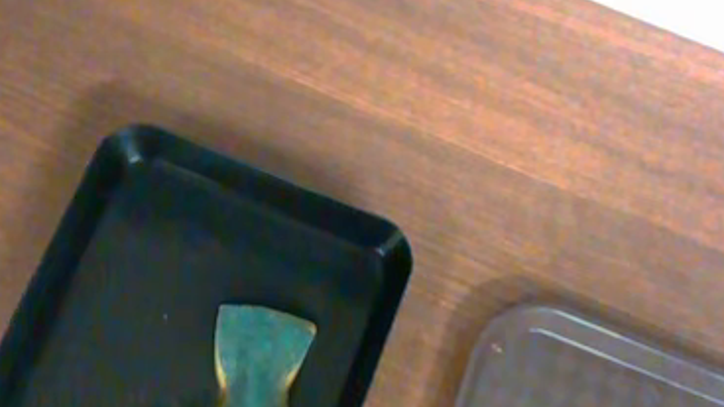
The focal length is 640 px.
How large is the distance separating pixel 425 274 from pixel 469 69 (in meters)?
0.15

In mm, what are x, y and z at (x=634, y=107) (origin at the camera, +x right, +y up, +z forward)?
(186, 66, 468)

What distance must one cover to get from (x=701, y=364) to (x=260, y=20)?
0.36 metres

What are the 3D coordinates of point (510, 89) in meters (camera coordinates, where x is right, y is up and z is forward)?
(0.100, 0.077, 0.456)

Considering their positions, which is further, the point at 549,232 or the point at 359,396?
the point at 549,232

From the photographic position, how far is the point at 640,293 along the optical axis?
425 millimetres

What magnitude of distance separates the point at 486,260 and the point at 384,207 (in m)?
0.07

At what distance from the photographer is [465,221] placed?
0.42 metres

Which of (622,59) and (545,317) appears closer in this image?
(545,317)

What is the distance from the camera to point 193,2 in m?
0.44

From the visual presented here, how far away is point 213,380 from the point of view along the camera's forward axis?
35.9 centimetres

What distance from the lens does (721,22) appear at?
18.80 inches

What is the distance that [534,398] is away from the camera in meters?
0.39

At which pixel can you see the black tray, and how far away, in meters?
[52, 337], 0.349 meters

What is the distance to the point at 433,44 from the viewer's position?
45.7 centimetres

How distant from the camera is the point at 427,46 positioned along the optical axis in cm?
45.6

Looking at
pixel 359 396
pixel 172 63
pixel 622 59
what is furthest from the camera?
pixel 622 59

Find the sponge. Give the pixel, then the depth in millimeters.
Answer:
[256,398], 338 millimeters

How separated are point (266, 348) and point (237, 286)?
1.83 inches
